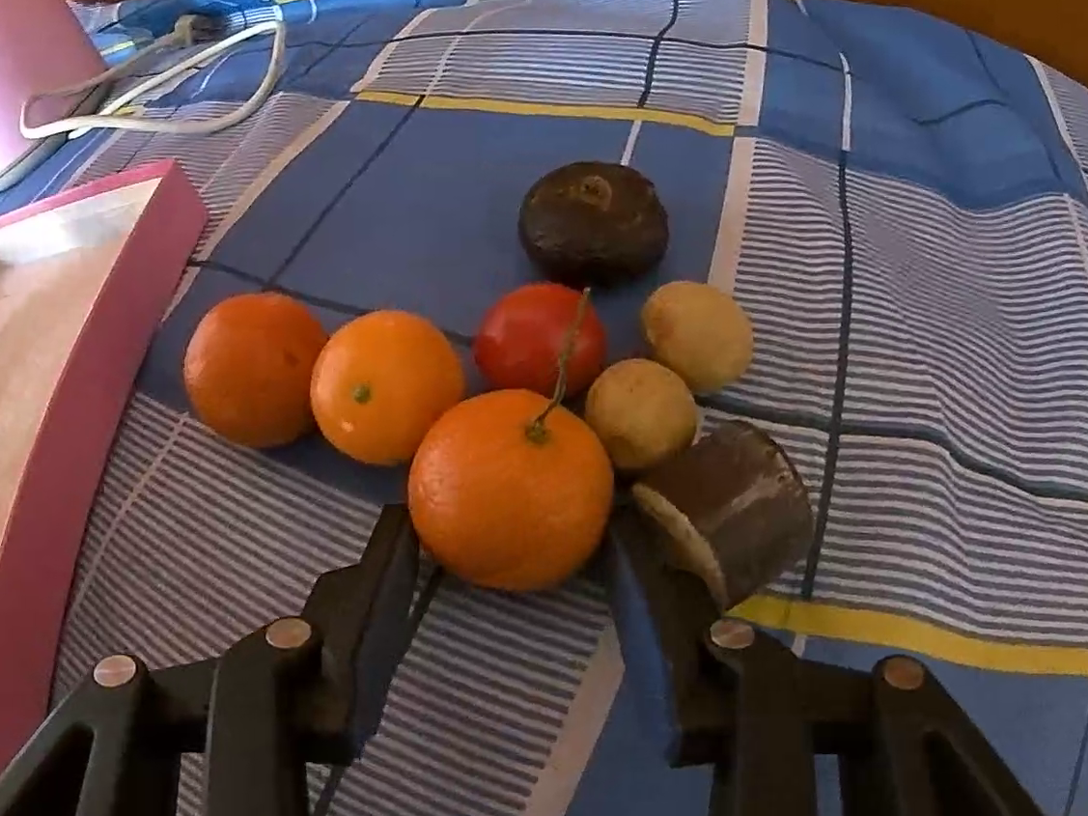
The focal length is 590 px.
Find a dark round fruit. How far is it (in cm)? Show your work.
Pixel: (594, 235)
Edge pixels: (517, 227), (667, 219)
Size in pixels = sqrt((667 - 517)**2 + (227 - 219)**2) = 150 px
Physical size ~ 4.2 cm
Distance = focal length * physical size / size in pixels = 590 * 4.2 / 150 = 16.5 cm
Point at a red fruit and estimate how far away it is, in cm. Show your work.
Pixel: (539, 338)
Edge pixels: (478, 328), (607, 350)
Size in pixels = sqrt((607 - 478)**2 + (350 - 328)**2) = 131 px
Physical size ~ 3.1 cm
Distance = focal length * physical size / size in pixels = 590 * 3.1 / 131 = 14.0 cm
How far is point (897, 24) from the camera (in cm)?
20.9
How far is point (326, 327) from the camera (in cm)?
17.2
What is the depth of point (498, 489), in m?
0.102
